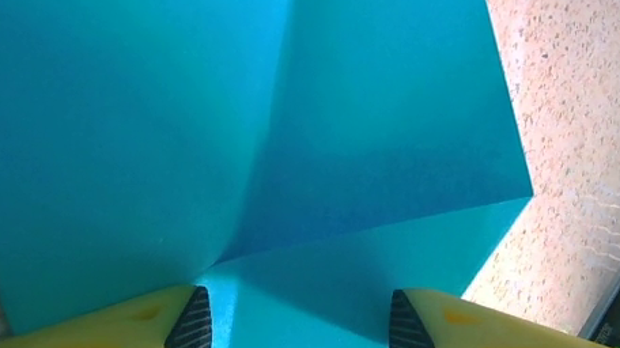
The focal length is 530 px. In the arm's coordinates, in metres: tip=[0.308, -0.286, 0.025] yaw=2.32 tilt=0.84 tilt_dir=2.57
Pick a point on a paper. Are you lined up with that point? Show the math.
Paper: pixel (199, 37)
Spot straight below the gripper: (281, 301)
Error right in the image ≈ -0.010 m
Error up in the image ≈ 0.048 m
Image right, in the arm's axes = (cos(yaw), sin(yaw)) = (cos(2.32), sin(2.32)) = (-0.681, 0.732)
Image up, in the arm's axes = (-sin(yaw), cos(yaw)) = (-0.732, -0.681)
Move = error right × image right + error up × image up = -0.010 × (-0.681, 0.732) + 0.048 × (-0.732, -0.681) = (-0.028, -0.040) m
Goal = tip + move = (0.308, -0.286) + (-0.028, -0.040) = (0.280, -0.326) m
Length of the move = √((-0.028)² + (-0.040)²) = 0.049 m
Lined up (within 0.02 m)? 0.049 ≥ 0.02, so no
